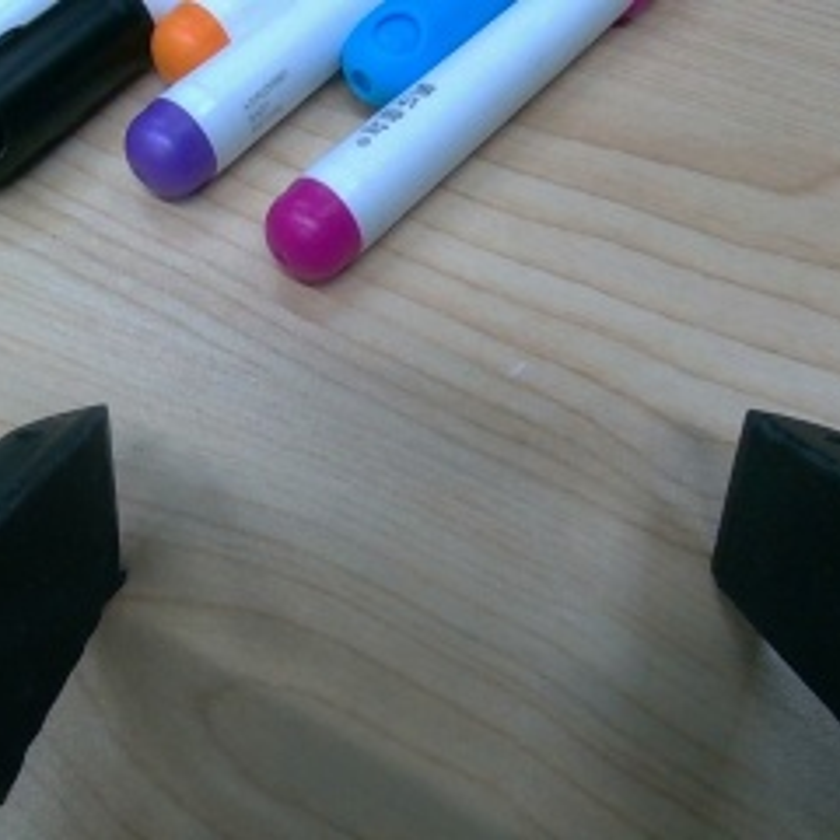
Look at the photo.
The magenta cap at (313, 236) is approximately 1.4 cm in width.
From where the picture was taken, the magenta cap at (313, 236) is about 11.4 cm away.
